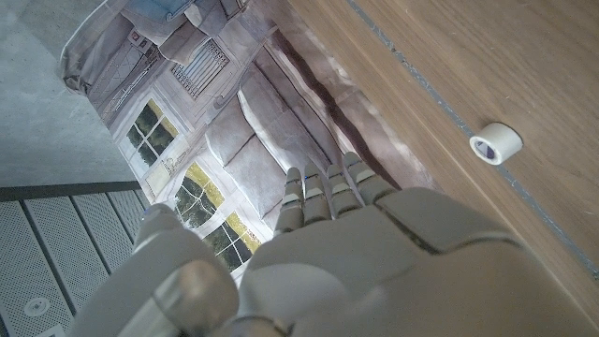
camera range to point (231, 110) (cm) = 64.0
the tape roll at (494, 142) depth (from camera) (cm) = 23.4
depth to point (257, 131) (cm) = 60.0
range to point (397, 109) (cm) = 46.2
